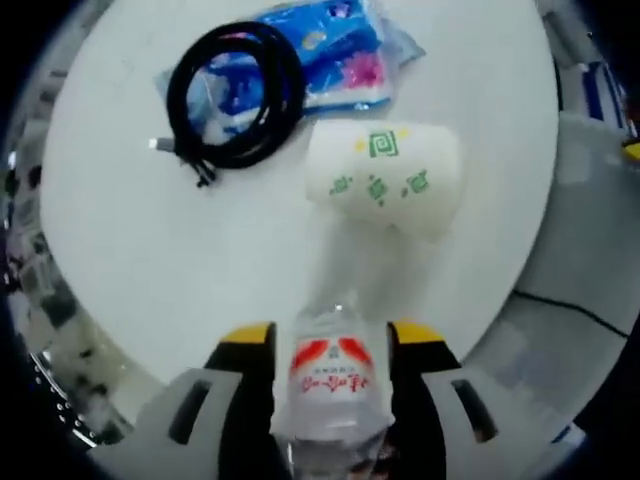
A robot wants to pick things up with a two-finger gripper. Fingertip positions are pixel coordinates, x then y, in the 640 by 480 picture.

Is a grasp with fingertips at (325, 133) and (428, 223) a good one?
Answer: No

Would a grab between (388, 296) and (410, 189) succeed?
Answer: No

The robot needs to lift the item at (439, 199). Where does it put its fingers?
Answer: [[362, 112], [396, 245]]

